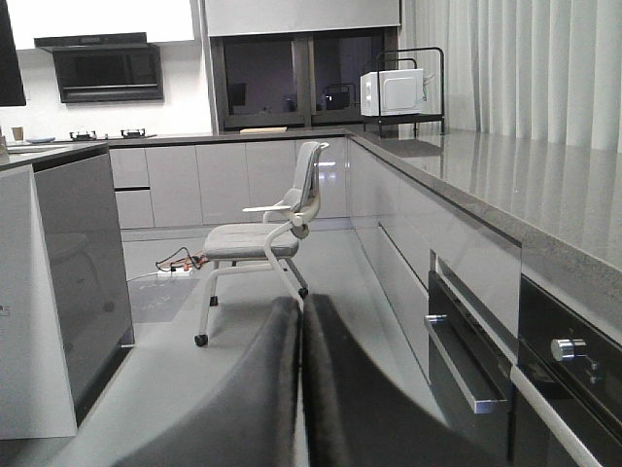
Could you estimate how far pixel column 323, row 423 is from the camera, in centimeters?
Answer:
Close to 7.9 centimeters.
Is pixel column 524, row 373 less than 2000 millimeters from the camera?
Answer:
yes
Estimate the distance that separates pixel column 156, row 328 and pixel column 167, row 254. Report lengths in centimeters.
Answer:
That's roughly 121.7 centimeters.
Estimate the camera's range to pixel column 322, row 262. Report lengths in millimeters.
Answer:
That's 3202 millimeters.
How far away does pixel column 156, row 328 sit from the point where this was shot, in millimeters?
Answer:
I'd say 2369 millimeters.
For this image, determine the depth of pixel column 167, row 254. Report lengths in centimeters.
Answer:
Somewhere near 352.7 centimeters.
